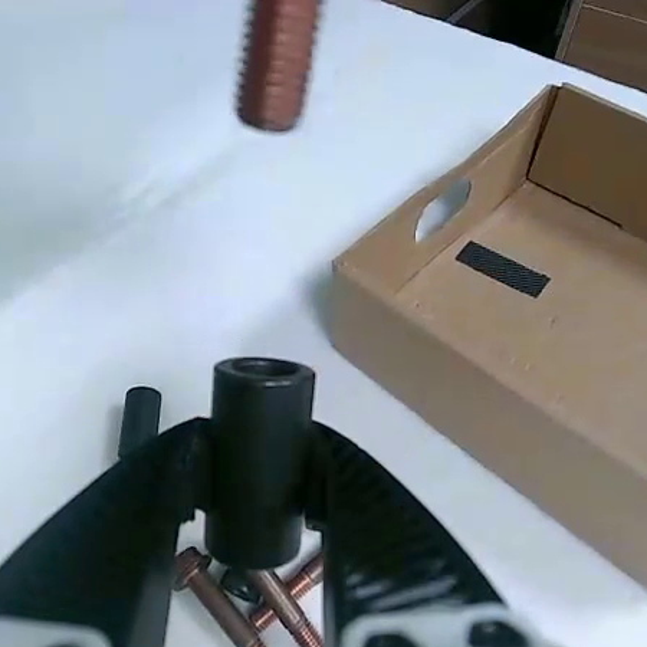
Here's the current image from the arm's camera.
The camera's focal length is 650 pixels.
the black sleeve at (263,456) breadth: 1.9 centimetres
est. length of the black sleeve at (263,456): 4.4 centimetres
